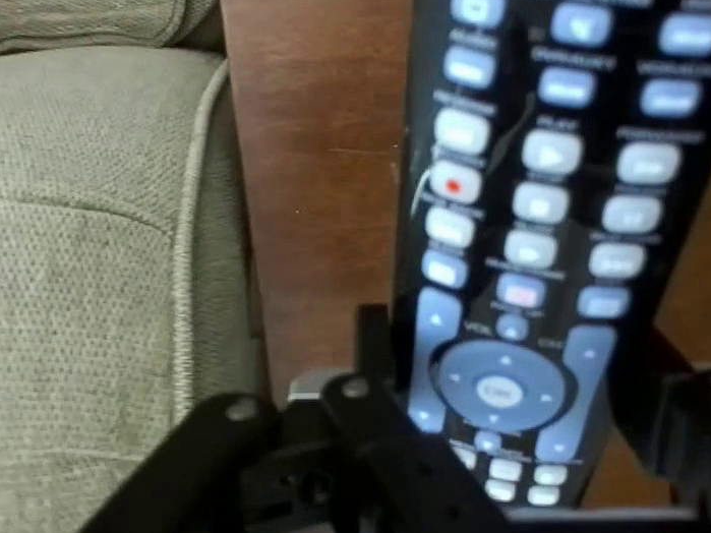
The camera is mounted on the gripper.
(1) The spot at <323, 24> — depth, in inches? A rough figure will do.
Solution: 15in
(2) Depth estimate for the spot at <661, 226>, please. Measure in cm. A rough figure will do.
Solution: 12cm
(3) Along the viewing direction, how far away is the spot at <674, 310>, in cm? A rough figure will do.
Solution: 42cm
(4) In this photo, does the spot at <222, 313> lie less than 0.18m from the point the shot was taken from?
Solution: nope
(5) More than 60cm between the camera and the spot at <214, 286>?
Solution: nope
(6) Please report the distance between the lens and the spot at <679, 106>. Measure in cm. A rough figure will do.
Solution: 10cm
